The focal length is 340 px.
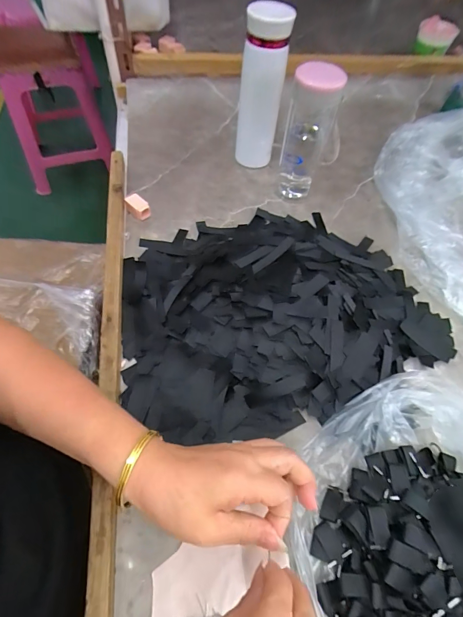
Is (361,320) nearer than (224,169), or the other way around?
(361,320)

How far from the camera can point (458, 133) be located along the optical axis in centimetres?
64.2

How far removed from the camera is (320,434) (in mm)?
334

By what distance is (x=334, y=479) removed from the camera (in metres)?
0.354

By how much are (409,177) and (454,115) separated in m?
0.197

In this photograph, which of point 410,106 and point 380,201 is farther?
point 410,106

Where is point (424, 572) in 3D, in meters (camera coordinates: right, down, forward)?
(0.156, 0.214, 0.279)

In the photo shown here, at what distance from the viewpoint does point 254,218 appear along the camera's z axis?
0.553 meters

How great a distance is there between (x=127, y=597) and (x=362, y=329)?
0.345 m

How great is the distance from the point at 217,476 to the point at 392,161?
1.976 feet

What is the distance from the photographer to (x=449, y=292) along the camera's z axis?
47.6 cm

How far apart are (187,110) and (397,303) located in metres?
0.558

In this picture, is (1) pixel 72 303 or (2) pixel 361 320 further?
(1) pixel 72 303

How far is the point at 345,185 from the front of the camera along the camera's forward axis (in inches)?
24.13

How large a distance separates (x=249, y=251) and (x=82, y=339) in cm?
38.0

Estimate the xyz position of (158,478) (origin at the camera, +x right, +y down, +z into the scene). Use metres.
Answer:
(-0.050, 0.118, 0.239)

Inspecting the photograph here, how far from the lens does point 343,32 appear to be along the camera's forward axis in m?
1.045

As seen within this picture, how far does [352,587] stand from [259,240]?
373 millimetres

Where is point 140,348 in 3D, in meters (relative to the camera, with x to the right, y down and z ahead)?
(-0.109, 0.048, 0.415)

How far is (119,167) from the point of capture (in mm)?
565

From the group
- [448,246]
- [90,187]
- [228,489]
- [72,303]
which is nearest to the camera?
[228,489]

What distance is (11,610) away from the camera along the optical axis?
0.240 metres

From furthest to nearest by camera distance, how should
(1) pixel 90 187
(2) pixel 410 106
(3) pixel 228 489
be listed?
(1) pixel 90 187, (2) pixel 410 106, (3) pixel 228 489
